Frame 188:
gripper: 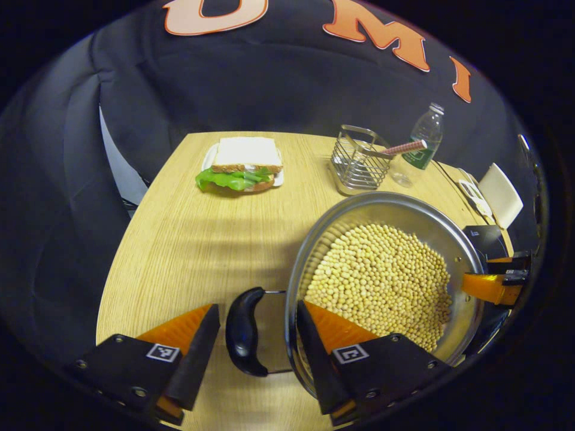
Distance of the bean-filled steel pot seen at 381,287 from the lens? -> 18.6 centimeters.
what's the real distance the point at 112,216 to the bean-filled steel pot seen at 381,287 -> 68.1 centimeters.
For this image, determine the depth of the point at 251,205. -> 26.6 centimeters.
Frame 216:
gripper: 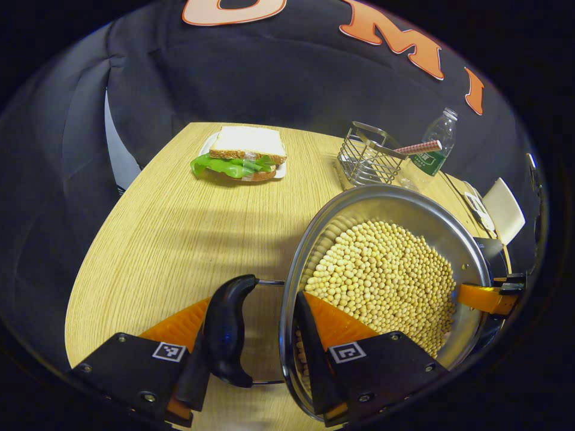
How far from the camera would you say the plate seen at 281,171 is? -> 27.8 centimeters.
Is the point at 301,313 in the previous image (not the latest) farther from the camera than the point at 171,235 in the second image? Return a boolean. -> False
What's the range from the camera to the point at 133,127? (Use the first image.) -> 41.8 centimeters.
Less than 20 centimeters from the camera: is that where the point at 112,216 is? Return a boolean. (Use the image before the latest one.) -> False
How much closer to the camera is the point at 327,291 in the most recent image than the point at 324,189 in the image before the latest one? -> 16.1 centimeters.
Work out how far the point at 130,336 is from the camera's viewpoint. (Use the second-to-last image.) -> 10.8 centimeters.
